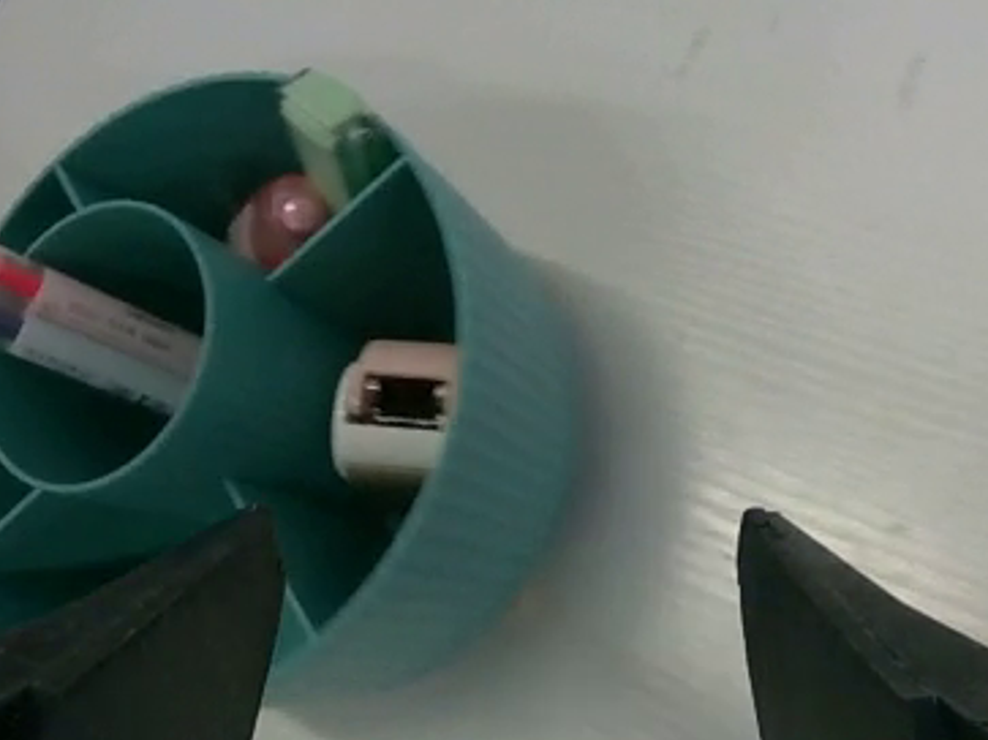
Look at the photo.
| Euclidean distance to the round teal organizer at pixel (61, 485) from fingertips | 11.6 cm |
